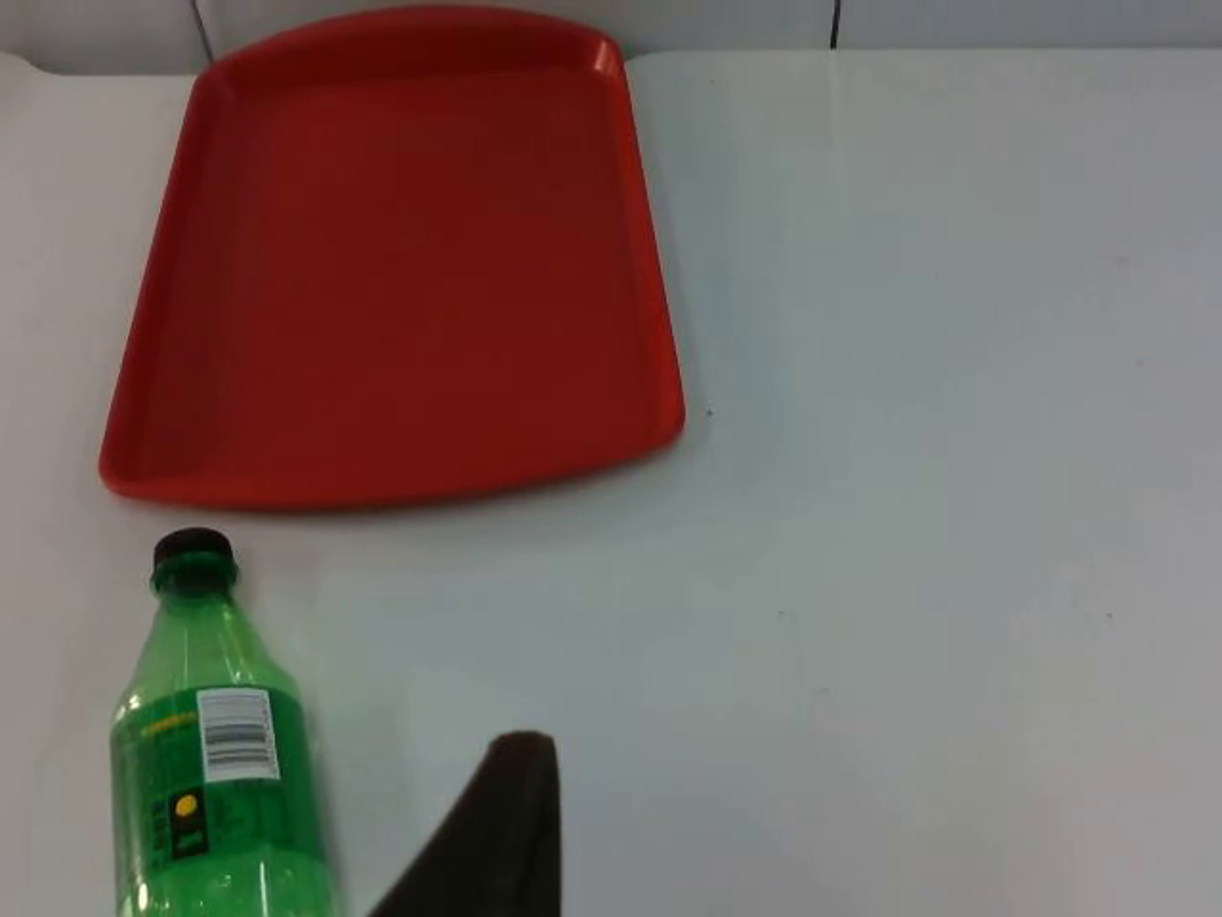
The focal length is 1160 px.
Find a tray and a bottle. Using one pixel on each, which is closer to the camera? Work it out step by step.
Tray: at (403, 251), depth ≈ 61.5 cm
Bottle: at (212, 767), depth ≈ 37.1 cm
Comparison: 37.1 < 61.5
Closer: bottle
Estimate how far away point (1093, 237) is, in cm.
60.1
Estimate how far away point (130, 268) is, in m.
0.62
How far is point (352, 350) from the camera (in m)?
0.57
